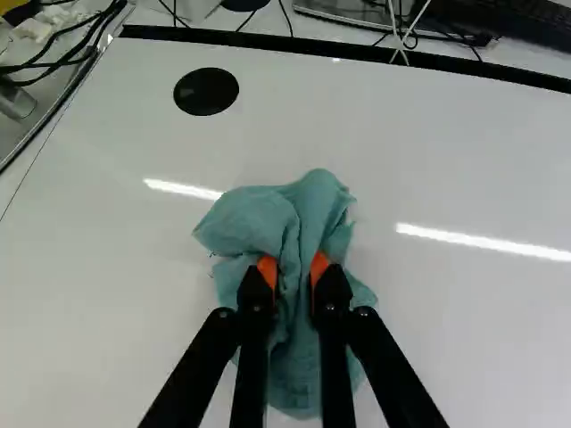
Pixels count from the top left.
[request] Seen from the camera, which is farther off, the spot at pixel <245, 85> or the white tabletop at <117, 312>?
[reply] It would be the spot at pixel <245, 85>.
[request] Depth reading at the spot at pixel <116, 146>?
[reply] The camera is 10.0 inches from the spot at pixel <116, 146>.
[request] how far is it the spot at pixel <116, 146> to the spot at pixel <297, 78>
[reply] roughly 9.8 inches
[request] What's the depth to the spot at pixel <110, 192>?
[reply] 9.2 inches from the camera.
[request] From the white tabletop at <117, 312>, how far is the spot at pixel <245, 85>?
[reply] They're about 12.0 inches apart.
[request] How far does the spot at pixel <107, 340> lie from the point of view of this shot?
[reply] The spot at pixel <107, 340> sits about 7.3 inches away.
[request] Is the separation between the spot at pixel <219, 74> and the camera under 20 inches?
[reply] Yes.
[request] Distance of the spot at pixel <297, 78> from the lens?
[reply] Depth: 11.6 inches.
